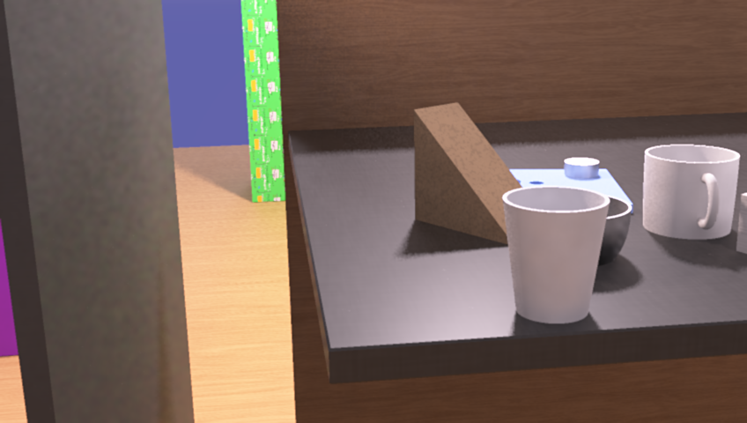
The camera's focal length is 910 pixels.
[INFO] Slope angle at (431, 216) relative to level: 90 degrees
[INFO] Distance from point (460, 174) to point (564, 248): 27.7 centimeters
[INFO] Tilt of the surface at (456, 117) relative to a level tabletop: 41 degrees
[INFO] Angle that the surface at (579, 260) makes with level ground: 82 degrees
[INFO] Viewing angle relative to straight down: 75 degrees
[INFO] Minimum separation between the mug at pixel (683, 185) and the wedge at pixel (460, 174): 9.6 centimeters
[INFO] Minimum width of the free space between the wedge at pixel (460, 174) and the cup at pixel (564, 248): 14.6 centimeters
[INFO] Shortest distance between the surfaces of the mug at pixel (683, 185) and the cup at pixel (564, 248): 20.2 centimeters
